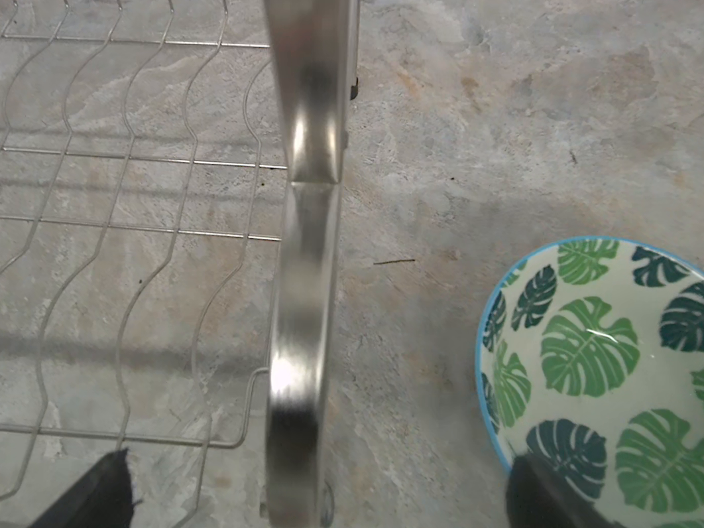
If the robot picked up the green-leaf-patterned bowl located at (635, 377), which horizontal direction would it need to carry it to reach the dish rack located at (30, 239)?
left
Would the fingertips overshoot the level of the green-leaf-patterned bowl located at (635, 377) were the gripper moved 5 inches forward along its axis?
yes
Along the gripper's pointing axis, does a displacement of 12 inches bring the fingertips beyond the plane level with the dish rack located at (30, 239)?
yes
